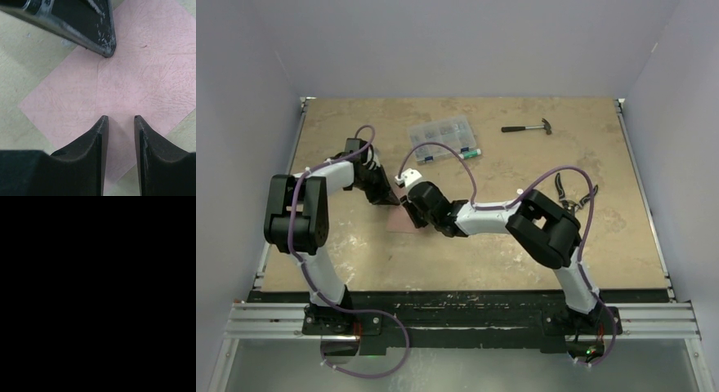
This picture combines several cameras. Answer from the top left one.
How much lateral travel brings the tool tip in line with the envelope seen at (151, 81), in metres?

Roughly 0.026 m right for the envelope seen at (151, 81).

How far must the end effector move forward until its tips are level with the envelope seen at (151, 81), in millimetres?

Approx. 34 mm.

